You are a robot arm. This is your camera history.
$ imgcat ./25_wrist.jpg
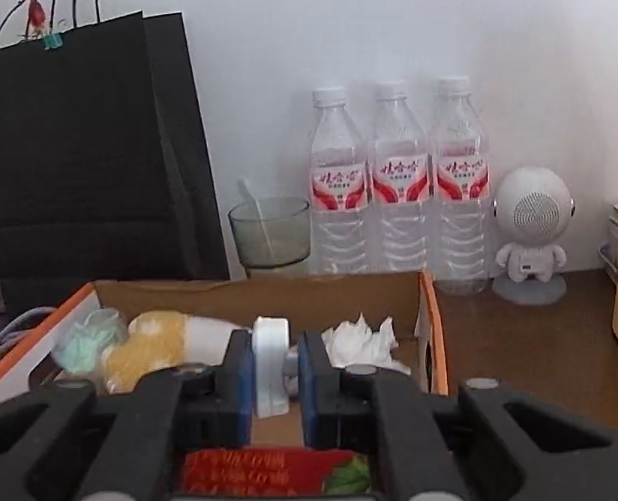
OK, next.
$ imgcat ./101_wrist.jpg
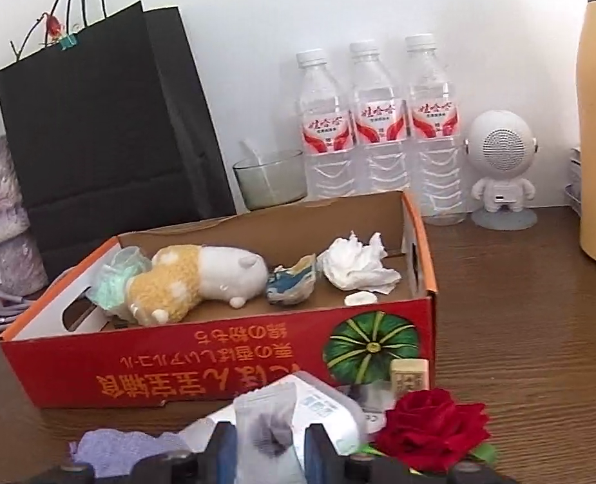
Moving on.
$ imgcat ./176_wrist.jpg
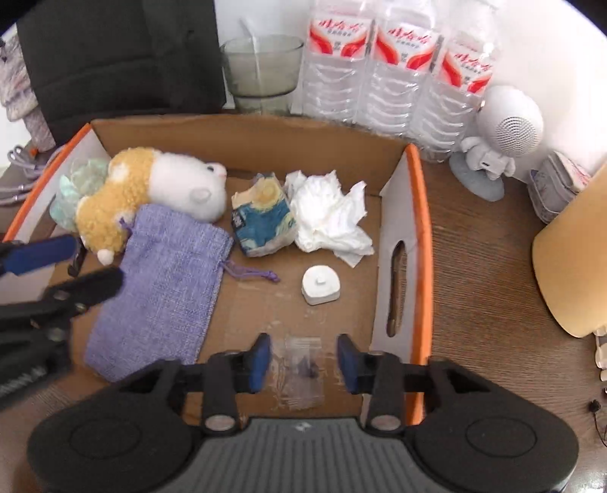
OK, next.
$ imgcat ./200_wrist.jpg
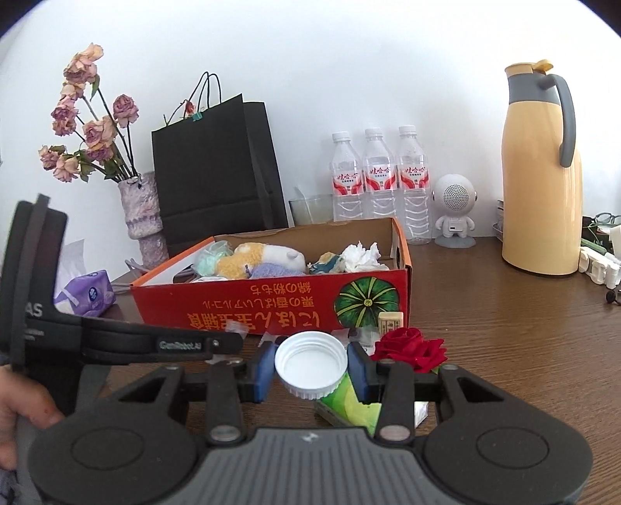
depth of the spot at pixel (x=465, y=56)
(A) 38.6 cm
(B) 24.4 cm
A

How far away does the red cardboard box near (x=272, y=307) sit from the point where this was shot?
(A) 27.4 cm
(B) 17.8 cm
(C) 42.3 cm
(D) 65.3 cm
A

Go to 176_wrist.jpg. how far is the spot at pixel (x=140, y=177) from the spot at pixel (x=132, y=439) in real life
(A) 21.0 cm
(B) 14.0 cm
A

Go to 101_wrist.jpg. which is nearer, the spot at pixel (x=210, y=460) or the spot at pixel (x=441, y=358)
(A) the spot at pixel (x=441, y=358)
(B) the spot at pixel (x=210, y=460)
B

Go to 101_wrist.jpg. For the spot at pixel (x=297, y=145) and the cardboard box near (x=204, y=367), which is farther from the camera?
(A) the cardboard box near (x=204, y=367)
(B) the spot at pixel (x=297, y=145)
B

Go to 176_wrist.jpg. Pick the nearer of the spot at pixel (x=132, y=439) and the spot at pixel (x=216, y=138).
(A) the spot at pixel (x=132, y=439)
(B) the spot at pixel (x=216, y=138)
A

